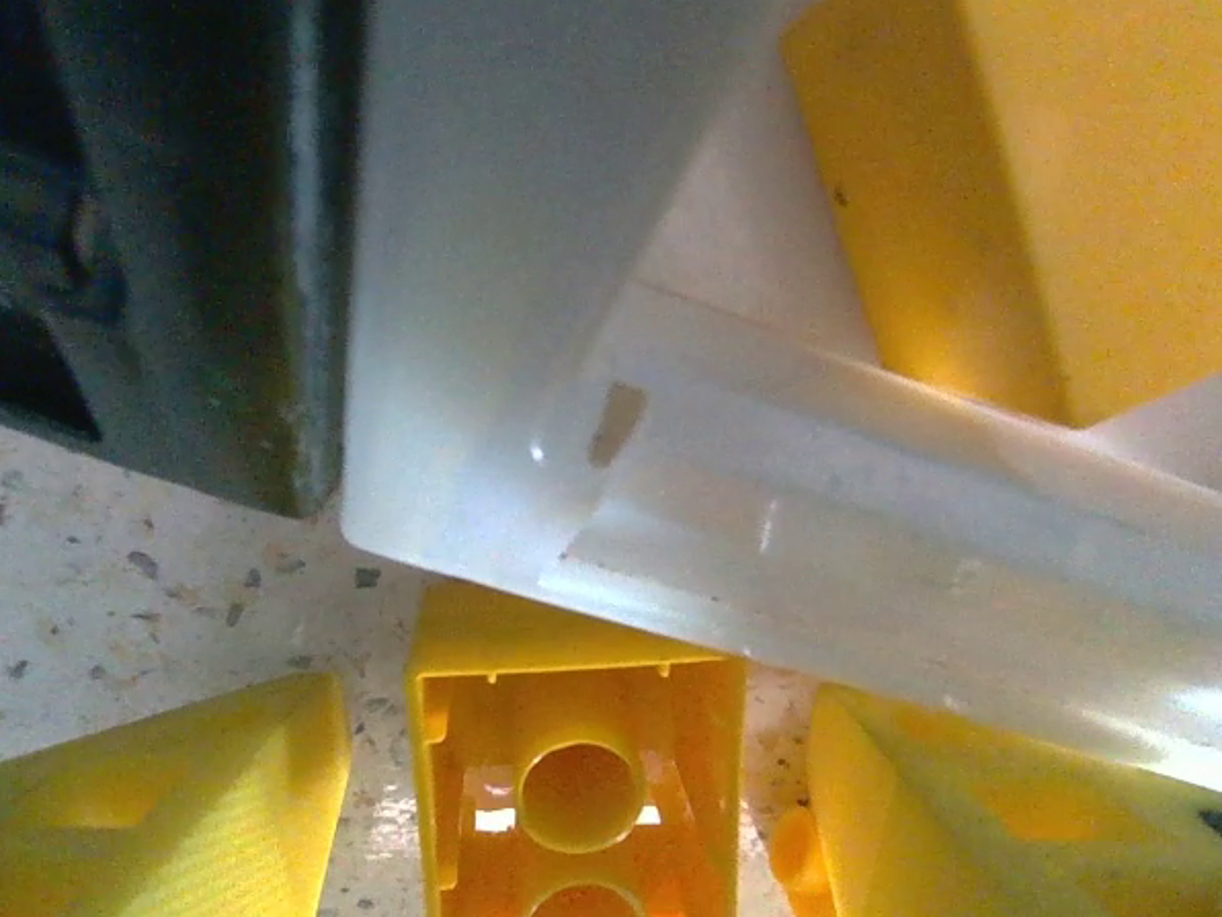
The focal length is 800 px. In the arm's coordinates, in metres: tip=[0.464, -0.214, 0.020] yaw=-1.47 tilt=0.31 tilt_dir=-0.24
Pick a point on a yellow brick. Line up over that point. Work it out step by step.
Yellow brick: at (577, 842)
Where the gripper would land: (576, 723)
Error right in the picture ≈ -0.001 m
Error up in the picture ≈ -0.004 m
Picture right, in the arm's axes = (cos(yaw), sin(yaw)) = (cos(-1.47), sin(-1.47)) = (0.101, -0.995)
Picture up, in the arm's axes = (-sin(yaw), cos(yaw)) = (0.995, 0.101)
Move = error right · picture right + error up · picture up = -0.001 · (0.101, -0.995) + (-0.004) · (0.995, 0.101) = (-0.004, 0.001) m
Target = tip + move = (0.464, -0.214) + (-0.004, 0.001) = (0.460, -0.213) m
Length of the move = √((-0.004)² + 0.001²) = 0.004 m
Lined up before the move (within 0.02 m)? 0.004 < 0.02, so yes
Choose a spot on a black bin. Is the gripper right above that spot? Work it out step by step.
Black bin: at (158, 208)
Where the gripper would land: (576, 723)
Error right in the picture ≈ -0.024 m
Error up in the picture ≈ 0.054 m
Picture right, in the arm's axes = (cos(yaw), sin(yaw)) = (cos(-1.47), sin(-1.47)) = (0.101, -0.995)
Picture up, in the arm's axes = (-sin(yaw), cos(yaw)) = (0.995, 0.101)
Move = error right · picture right + error up · picture up = -0.024 · (0.101, -0.995) + 0.054 · (0.995, 0.101) = (0.051, 0.029) m
Target = tip + move = (0.464, -0.214) + (0.051, 0.029) = (0.515, -0.185) m
Length of the move = √(0.051² + 0.029²) = 0.059 m
Lined up (within 0.02 m)? 0.059 ≥ 0.02, so no
